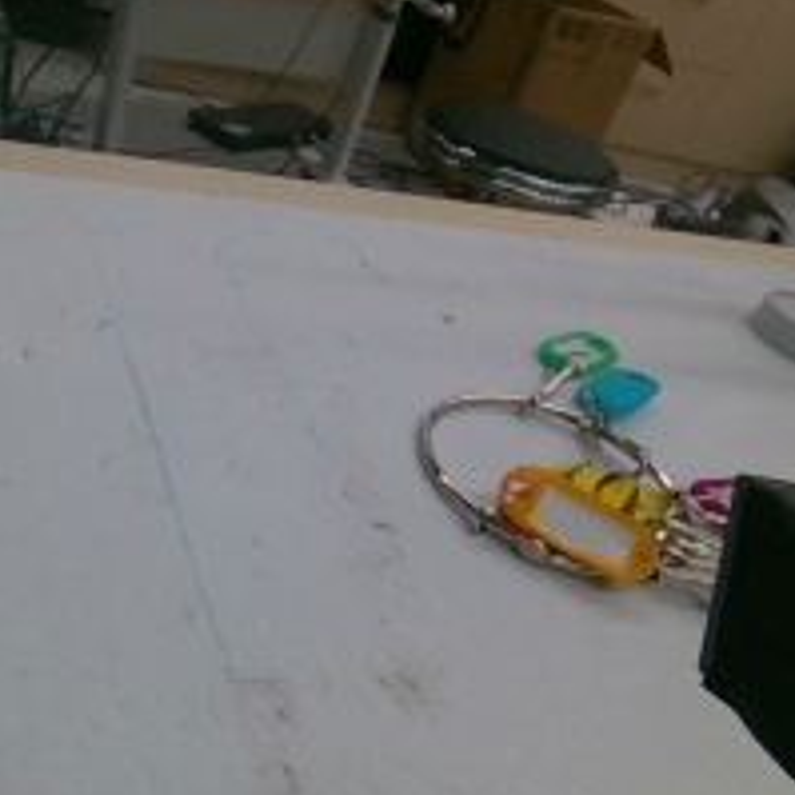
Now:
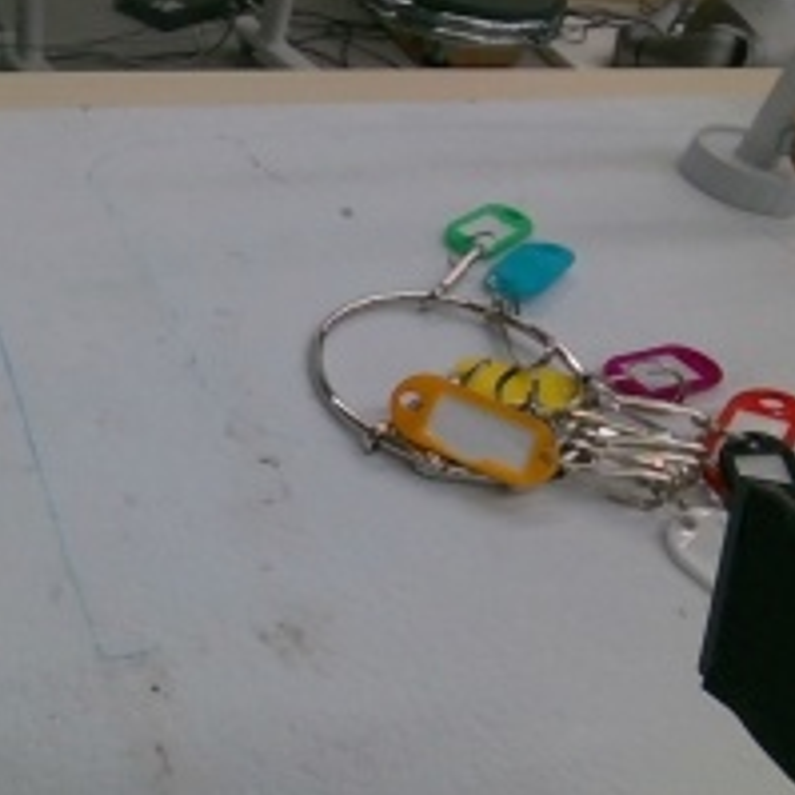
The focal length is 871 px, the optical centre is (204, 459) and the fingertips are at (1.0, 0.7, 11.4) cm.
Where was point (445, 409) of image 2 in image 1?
[551, 500]
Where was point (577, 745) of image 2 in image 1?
out of view
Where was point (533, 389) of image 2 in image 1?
[633, 494]
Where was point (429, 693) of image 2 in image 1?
[537, 758]
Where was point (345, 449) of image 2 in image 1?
[453, 526]
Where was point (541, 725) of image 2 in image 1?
out of view
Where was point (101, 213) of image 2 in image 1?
[228, 287]
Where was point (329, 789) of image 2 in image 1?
out of view
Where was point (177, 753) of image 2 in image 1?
[304, 776]
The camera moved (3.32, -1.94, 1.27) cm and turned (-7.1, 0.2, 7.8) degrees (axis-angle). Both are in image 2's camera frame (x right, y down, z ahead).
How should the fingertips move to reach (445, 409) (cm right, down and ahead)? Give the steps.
Match in image 1: (551, 500)
Lens distortion: small
Corrected for the turn = (551, 500) rotated by (7.1, -0.2, -7.8) degrees = (544, 345)
Parallax in x = 544 - 445 = 99 px
Pixels from centre = 544 - 204 = 340 px
Depth = (focal length * move right - pixels from centre * move ahead) / parallax = (871 * 3.32 - 340 * 1.27) / 99 = (2891.72 - 431.8) / 99 = 2459.92 / 99 = 24.8 cm
Right of the camera = (x - centre x) * depth / focal length = (445 - 204) * 24.8 / 871 = 6.9 cm
Down from the camera = (y - centre y) * depth / focal length = (409 - 459) * 24.8 / 871 = -1.4 cm
From the fingertips = (right, down, depth) - fingertips = (6.9, -1.4, 24.8) - (1.0, 0.7, 11.4) = (5.9, -2.1, 13.4) cm
Is that point where the fingertips would close? no
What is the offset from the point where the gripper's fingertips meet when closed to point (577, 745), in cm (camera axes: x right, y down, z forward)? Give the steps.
Match in image 1: out of view, so can't triangulate
Depth: about 19.1 cm
Right of the camera = (x - centre x) * depth / focal length = (577 - 204) * 19.1 / 871 = 8.2 cm
Down from the camera = (y - centre y) * depth / focal length = (745 - 459) * 19.1 / 871 = 6.3 cm
From the fingertips = (right, down, depth) - fingertips = (8.2, 6.3, 19.1) - (1.0, 0.7, 11.4) = (7.2, 5.6, 7.7) cm
Is that point where the fingertips would close? no
